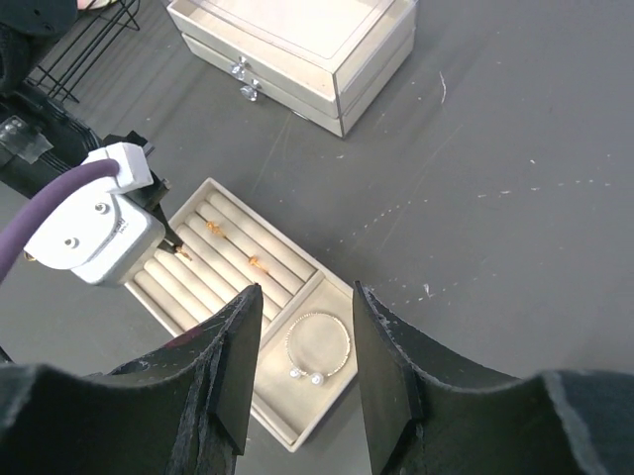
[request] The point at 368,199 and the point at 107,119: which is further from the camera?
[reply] The point at 107,119.
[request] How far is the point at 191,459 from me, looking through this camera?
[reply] 6.6 centimeters.
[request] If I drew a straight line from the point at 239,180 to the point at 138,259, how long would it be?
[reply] Around 23.6 centimeters.
